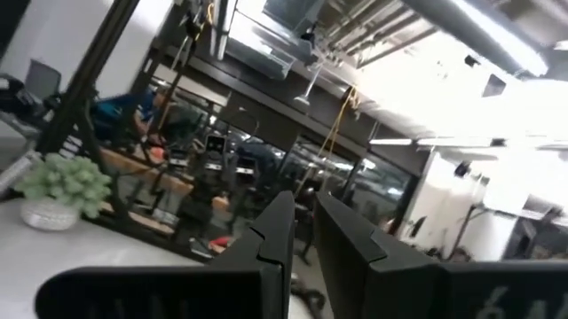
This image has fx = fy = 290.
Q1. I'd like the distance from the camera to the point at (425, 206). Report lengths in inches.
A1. 180.4

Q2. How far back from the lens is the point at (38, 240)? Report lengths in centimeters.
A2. 50.5

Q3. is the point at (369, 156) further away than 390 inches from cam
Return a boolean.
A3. False

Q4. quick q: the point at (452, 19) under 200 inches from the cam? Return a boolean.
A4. True

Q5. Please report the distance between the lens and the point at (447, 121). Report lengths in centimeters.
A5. 422.7

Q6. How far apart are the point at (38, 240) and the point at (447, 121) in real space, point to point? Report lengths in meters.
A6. 4.744

